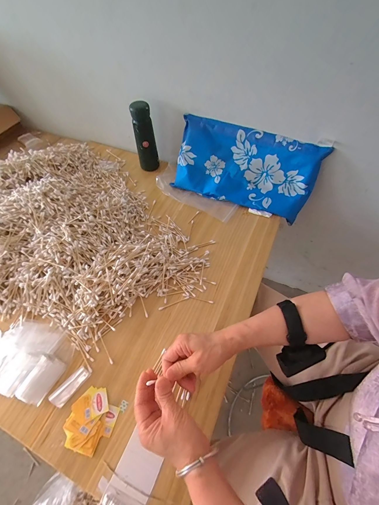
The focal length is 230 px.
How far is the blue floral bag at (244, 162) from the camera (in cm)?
60.8
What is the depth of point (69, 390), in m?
0.39
